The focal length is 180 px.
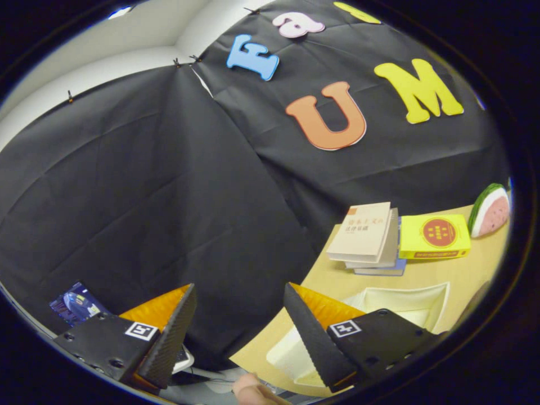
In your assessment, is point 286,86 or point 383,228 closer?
point 383,228

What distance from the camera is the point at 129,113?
571 millimetres

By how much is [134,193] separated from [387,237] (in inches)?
37.86

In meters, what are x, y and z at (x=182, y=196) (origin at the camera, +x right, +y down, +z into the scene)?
(-0.394, -0.032, 0.756)

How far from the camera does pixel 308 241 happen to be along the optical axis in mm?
1069

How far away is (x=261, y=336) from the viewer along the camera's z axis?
0.44m

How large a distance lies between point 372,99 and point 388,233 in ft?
1.95

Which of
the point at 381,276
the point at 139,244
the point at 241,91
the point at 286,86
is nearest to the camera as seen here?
the point at 381,276

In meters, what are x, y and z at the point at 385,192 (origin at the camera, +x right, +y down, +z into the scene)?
(0.546, -0.057, 0.721)

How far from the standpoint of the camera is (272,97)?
2.569 ft

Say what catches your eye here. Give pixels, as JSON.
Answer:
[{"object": "table", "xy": [476, 264]}]

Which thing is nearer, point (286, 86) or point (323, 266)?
point (323, 266)

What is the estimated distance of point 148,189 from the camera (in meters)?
0.66

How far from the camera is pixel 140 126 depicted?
616 mm

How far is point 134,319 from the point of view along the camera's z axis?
0.06 meters

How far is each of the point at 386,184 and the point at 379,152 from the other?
0.17 metres

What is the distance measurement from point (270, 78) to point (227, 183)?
682 mm

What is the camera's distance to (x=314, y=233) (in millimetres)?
1070
